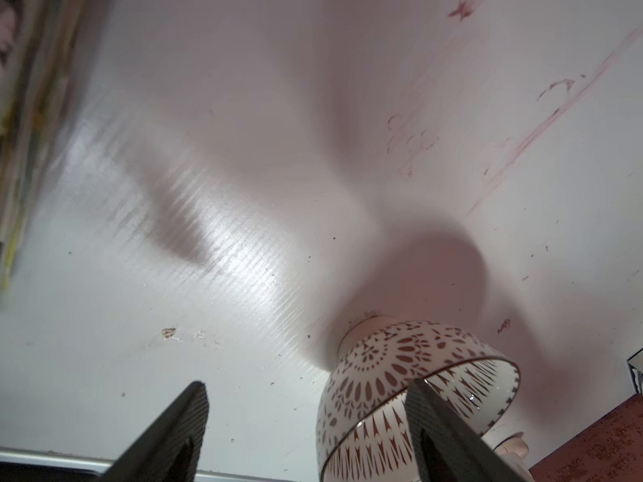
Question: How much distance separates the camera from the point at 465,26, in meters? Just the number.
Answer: 0.110

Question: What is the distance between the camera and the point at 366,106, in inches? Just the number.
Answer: 4.4

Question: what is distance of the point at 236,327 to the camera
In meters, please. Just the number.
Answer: 0.143

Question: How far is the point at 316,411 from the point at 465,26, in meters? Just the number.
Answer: 0.234

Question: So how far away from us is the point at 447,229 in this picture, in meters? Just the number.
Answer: 0.161

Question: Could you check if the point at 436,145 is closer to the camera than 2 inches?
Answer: no

